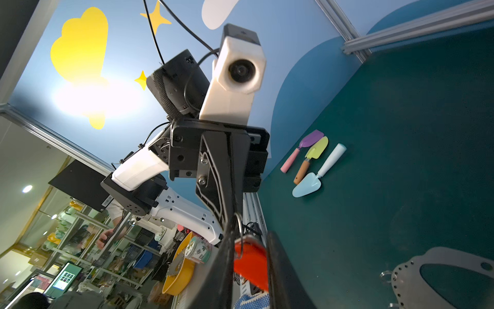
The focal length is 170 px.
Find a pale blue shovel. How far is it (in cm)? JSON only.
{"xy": [309, 185], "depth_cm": 52.3}
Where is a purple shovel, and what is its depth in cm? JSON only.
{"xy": [316, 135], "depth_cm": 64.6}
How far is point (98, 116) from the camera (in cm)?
67.9
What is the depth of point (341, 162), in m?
0.49
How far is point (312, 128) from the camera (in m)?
0.71
